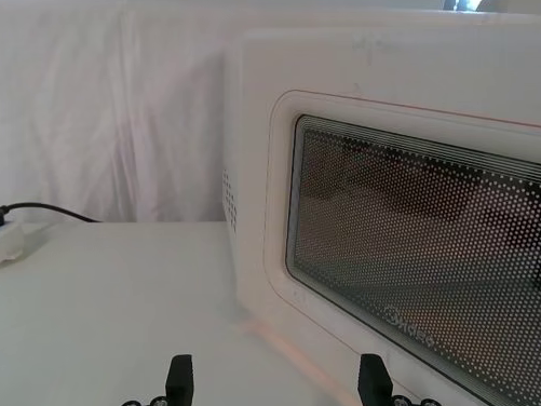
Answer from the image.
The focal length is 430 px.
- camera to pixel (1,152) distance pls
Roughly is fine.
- 0.61 m
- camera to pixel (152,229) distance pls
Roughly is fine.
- 0.59 m
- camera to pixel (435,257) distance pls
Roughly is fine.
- 0.24 m
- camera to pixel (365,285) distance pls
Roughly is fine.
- 0.28 m
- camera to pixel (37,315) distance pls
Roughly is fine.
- 0.38 m
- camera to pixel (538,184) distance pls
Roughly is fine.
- 0.19 m
